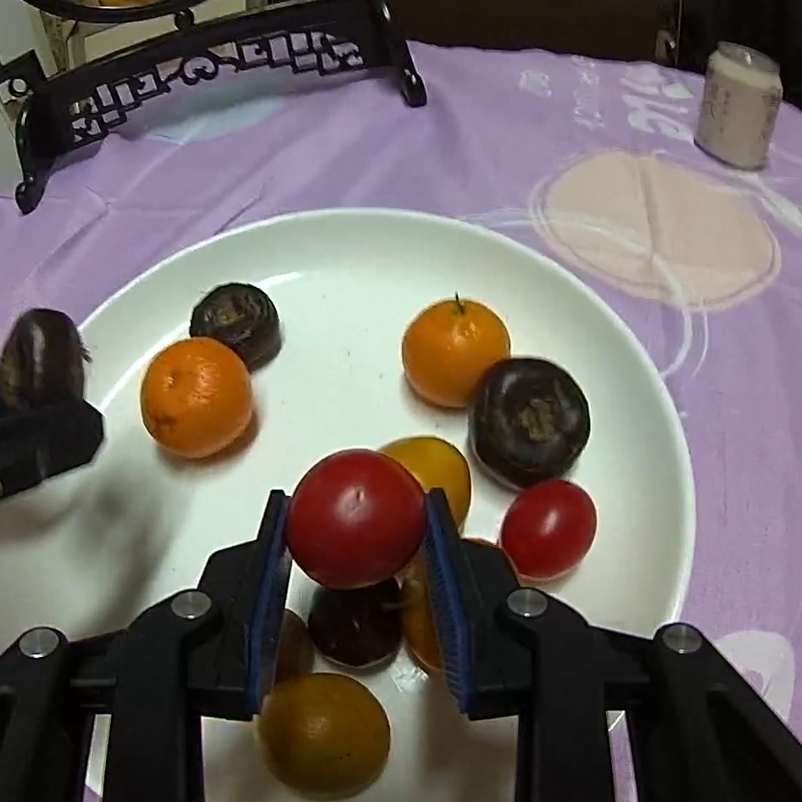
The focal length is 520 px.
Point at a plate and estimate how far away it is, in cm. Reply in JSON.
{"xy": [648, 379], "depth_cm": 16.2}
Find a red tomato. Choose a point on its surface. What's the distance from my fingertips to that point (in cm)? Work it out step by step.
Where the fingertips would meet: pixel (365, 518), depth ≈ 12.9 cm
Red tomato: pixel (356, 516), depth ≈ 10.1 cm
Forward = object depth - fingertip depth = 10.1 - 12.9 = -2.8 cm
Right of the fingertips ≈ -0.2 cm
Down from the fingertips ≈ -0.8 cm
Distance = √(forward² + right² + down²) = √((-2.8)² + (-0.2)² + (-0.8)²) = 2.9 cm
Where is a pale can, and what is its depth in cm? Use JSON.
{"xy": [737, 103], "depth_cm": 26.7}
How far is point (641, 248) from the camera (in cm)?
25.0
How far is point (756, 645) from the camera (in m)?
0.12
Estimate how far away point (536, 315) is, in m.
0.20
